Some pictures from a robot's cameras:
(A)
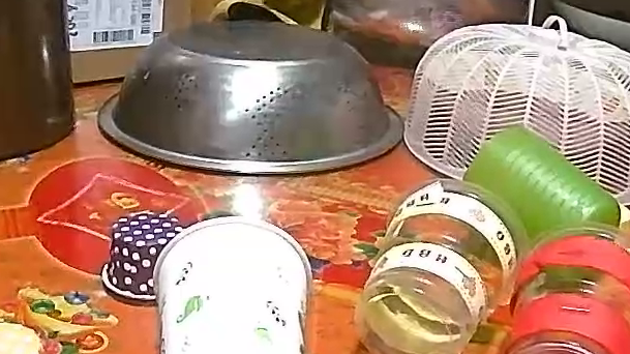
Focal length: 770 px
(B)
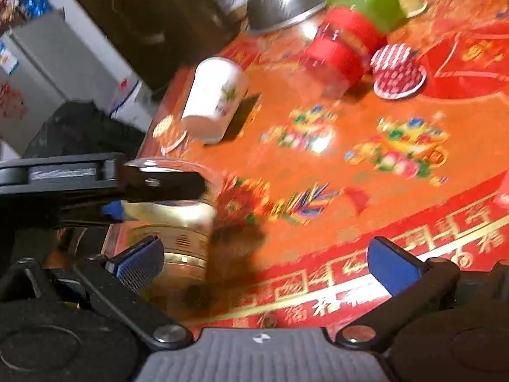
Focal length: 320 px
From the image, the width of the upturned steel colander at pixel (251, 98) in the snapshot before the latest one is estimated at 21.8cm.
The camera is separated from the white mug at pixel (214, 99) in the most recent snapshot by 34.2cm.
